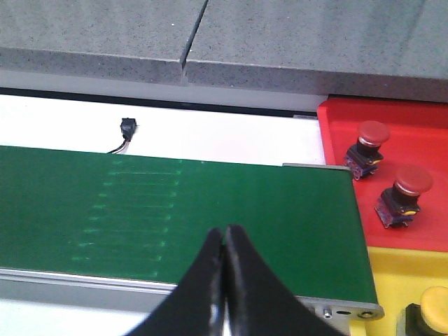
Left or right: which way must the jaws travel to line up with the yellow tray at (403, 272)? right
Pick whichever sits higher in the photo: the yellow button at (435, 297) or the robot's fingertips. the robot's fingertips
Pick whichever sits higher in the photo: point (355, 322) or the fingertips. the fingertips
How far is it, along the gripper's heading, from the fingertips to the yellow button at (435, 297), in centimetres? approx. 13.0 centimetres
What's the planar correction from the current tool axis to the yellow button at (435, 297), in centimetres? right by 17.0 centimetres and down by 13.4 centimetres
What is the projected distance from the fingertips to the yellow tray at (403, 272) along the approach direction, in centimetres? approx. 21.0 centimetres
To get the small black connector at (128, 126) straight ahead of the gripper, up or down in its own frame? down
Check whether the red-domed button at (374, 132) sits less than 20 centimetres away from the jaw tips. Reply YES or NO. NO
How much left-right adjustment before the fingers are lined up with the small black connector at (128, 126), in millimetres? left by 147 millimetres
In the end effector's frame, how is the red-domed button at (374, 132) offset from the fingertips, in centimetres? right by 17.9 centimetres, down by 4.5 centimetres and forward by 30.8 centimetres
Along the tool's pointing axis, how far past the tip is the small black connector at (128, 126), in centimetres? approx. 40.6 centimetres
